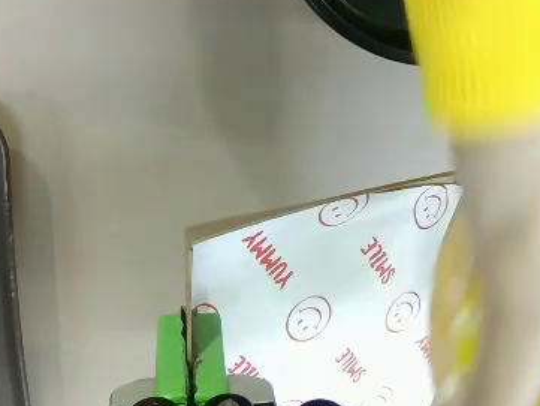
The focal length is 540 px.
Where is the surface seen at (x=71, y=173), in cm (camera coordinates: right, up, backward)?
(-11.5, 1.7, -29.8)

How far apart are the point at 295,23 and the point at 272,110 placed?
5.3 cm

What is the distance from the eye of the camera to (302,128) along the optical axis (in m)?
0.319

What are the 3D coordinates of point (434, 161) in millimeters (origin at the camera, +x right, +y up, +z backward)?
(107, 26, -341)

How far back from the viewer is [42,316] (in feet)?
1.036

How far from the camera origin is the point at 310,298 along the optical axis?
165mm

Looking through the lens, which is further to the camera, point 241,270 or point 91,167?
point 91,167

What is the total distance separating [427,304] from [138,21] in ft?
0.701

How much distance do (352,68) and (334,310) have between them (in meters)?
0.188

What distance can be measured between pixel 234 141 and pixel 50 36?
0.402ft

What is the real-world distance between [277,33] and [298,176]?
0.278 ft

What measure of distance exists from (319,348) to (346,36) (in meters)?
0.194

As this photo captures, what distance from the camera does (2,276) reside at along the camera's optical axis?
301mm

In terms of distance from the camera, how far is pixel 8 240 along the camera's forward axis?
29.4 centimetres

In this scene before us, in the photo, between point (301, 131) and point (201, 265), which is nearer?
point (201, 265)

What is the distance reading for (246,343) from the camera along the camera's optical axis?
161mm

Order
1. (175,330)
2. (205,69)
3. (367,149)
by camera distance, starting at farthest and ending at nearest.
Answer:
(367,149) > (205,69) > (175,330)

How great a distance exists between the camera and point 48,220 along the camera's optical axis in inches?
11.90

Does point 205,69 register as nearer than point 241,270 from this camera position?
No

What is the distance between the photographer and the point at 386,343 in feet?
0.596

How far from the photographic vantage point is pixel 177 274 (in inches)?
12.80

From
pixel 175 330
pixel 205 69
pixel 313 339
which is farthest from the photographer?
pixel 205 69

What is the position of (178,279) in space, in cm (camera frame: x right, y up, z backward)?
(-5.5, -4.7, -32.6)
